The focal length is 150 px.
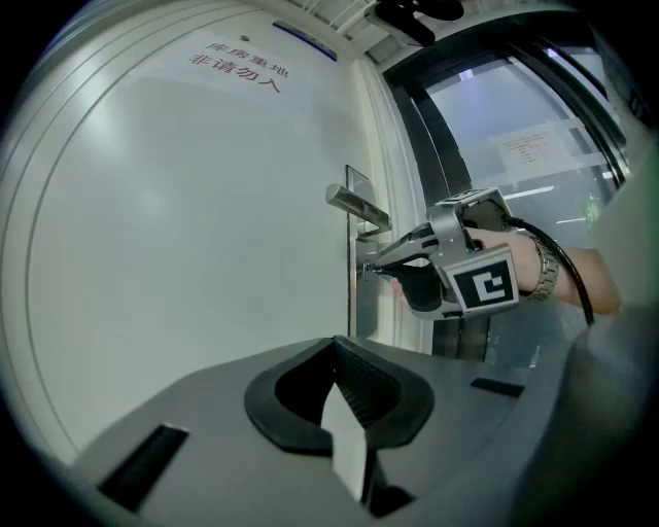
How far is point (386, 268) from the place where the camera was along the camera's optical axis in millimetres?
218

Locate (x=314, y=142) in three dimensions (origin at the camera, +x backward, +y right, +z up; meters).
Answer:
(-0.230, -0.029, 0.209)

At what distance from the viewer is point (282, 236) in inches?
7.27

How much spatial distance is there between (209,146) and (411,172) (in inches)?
17.65

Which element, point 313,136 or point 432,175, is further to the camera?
point 432,175

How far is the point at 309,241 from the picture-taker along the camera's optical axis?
20.8 cm

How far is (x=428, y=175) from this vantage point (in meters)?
0.518

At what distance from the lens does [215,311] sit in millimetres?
130

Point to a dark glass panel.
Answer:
(525, 154)

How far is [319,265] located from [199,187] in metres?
0.173

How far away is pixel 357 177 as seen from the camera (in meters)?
0.287

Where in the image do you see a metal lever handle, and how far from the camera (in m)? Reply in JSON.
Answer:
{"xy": [356, 205], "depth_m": 0.178}

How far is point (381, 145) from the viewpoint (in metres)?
0.327

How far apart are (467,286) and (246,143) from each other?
285 millimetres

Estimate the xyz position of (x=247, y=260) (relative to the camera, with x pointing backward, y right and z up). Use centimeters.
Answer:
(-15.6, -9.0, 0.2)

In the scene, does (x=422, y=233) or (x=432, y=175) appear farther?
(x=432, y=175)

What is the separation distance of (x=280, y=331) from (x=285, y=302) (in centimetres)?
3.6

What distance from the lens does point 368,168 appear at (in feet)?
1.059

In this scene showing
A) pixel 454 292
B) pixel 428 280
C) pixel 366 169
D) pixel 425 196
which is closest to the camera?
pixel 454 292

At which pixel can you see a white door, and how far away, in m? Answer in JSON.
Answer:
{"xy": [205, 238], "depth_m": 0.130}
